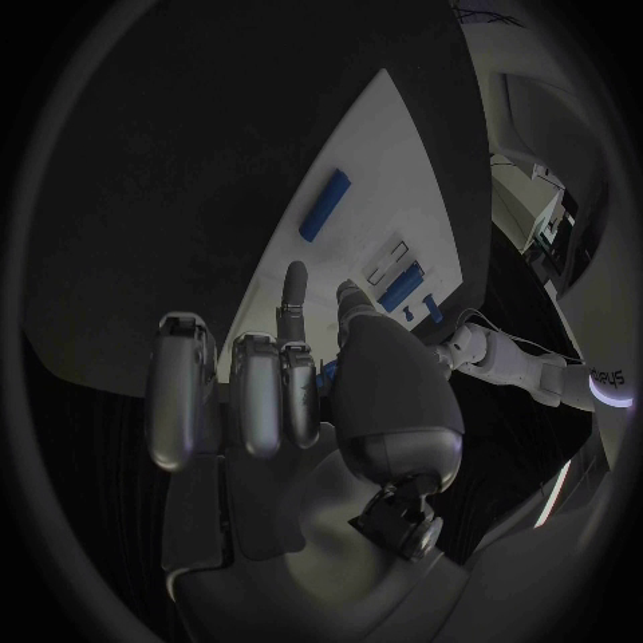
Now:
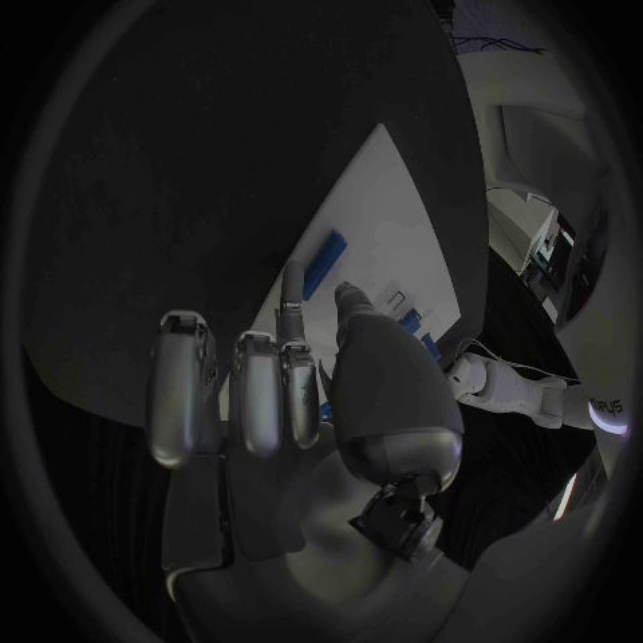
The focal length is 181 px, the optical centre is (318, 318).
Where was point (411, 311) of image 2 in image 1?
[414, 264]
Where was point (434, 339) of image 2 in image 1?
[437, 302]
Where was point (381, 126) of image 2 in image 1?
[383, 71]
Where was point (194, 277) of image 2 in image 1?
[193, 225]
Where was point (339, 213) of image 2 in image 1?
[342, 154]
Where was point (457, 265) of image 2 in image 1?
[460, 225]
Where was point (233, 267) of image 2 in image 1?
[233, 210]
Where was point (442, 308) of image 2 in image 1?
[445, 272]
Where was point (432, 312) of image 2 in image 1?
[434, 272]
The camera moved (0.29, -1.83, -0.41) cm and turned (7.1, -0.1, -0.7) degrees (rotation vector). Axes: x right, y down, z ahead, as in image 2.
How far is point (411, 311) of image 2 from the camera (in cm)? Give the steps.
Same point in image 1: (414, 264)
Lens distortion: too large to triangulate
Depth ≈ 20.7 cm
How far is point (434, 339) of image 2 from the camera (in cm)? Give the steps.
Same point in image 1: (437, 302)
Lens distortion: too large to triangulate
Depth ≈ 34.8 cm
